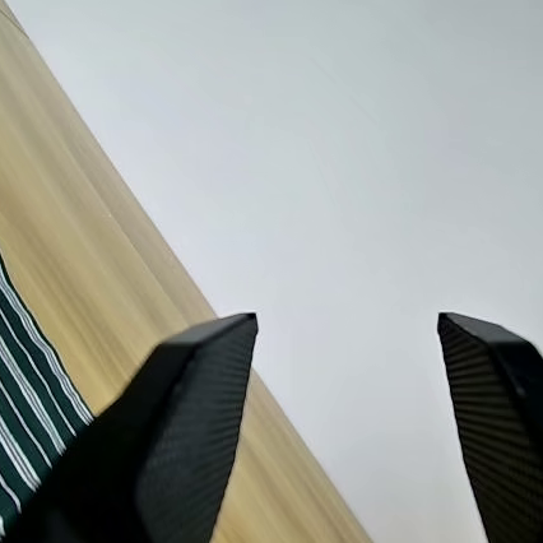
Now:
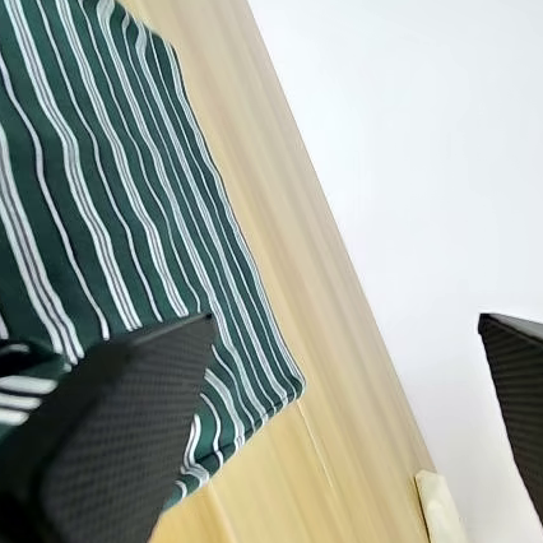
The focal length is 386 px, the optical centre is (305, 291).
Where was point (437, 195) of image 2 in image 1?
[291, 270]
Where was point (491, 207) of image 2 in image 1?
[339, 271]
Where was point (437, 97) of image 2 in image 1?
[269, 188]
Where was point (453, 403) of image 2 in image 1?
[357, 457]
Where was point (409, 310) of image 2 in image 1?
[295, 379]
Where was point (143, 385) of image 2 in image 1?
on the gripper
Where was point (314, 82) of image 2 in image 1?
[155, 190]
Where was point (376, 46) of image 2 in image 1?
[205, 153]
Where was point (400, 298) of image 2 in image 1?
[284, 370]
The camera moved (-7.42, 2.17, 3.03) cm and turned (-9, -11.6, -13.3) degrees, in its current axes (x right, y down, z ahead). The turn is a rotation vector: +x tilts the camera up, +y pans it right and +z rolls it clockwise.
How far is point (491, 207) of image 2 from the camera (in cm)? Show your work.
Match in image 1: (339, 271)
Lens distortion: small
With the camera's turn undone = (339, 271) rotated by (9, 11.6, 13.3) degrees = (433, 226)
Parallax in x = 433 − 491 = -58 px
Pixels from centre = 433 − 305 = 128 px
Depth = (focal length × move right − pixels from centre × move ahead) / parallax = (386 × (-7.42) − 128 × 3.03) / (-58) = (-2864.12 − 387.84) / (-58) = -3251.96 / (-58) = 56.1 cm
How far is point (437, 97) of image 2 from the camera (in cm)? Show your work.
Match in image 1: (269, 188)
Lens distortion: small
With the camera's turn undone = (269, 188) rotated by (9, 11.6, 13.3) degrees = (381, 122)
Parallax in x = 381 − 437 = -56 px
Pixels from centre = 381 − 305 = 76 px
Depth = (focal length × move right − pixels from centre × move ahead) / parallax = (386 × (-7.42) − 76 × 3.03) / (-56) = (-2864.12 − 230.28) / (-56) = -3094.4 / (-56) = 55.3 cm
